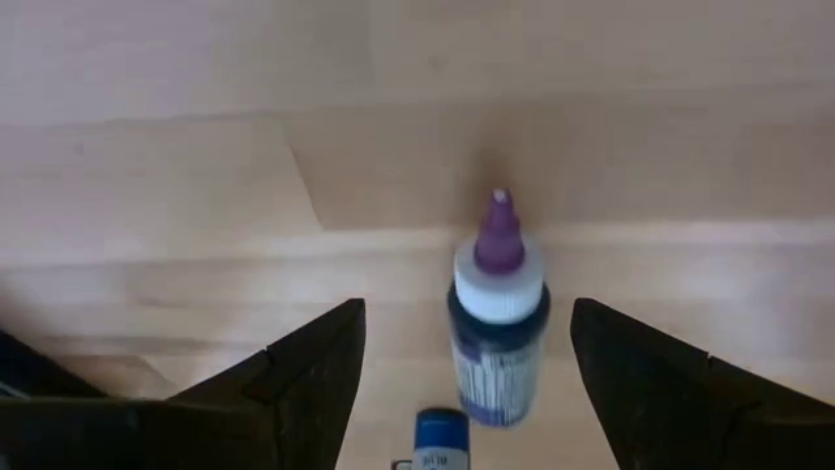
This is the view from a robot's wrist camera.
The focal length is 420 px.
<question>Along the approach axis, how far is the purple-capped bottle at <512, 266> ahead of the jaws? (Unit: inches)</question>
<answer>0.7 in</answer>
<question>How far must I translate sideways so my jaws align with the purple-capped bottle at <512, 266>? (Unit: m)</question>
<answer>Right by 0.017 m</answer>
